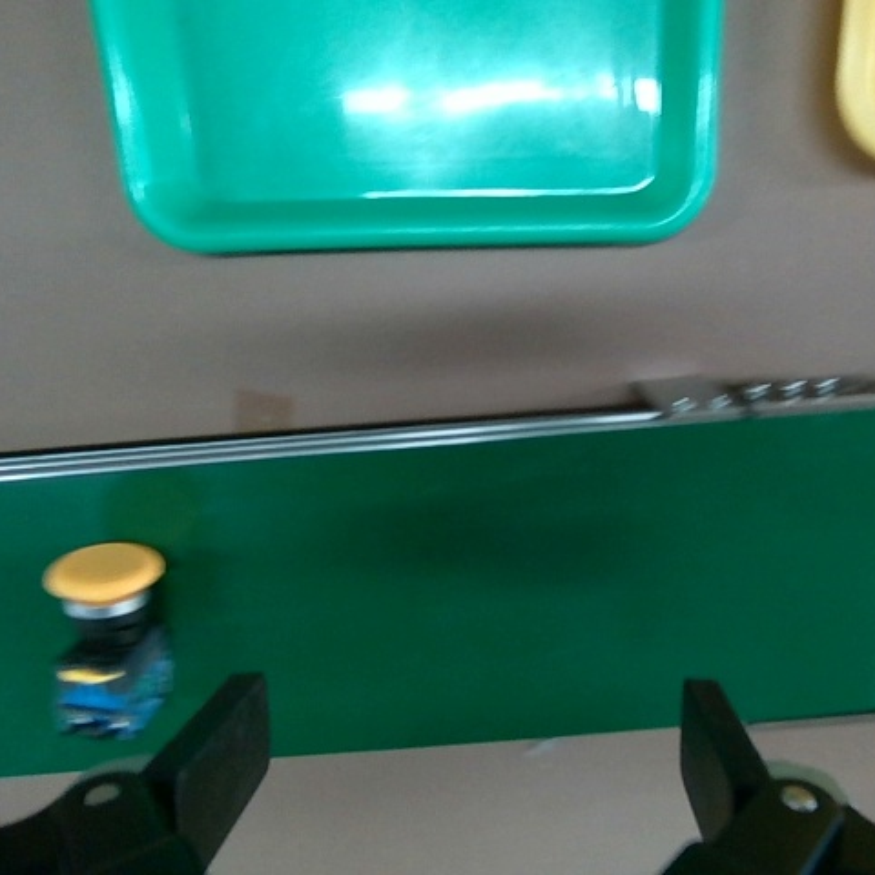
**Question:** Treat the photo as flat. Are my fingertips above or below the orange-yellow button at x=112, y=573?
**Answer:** Below

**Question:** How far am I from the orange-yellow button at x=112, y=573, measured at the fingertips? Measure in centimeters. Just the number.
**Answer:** 20.1

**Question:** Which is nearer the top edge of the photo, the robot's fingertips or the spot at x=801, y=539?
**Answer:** The spot at x=801, y=539

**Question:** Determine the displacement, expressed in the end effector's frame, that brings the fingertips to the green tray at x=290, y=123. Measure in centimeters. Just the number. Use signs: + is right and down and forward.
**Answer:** -9.4, -18.3, 17.3

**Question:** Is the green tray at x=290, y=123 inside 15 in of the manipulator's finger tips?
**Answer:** Yes

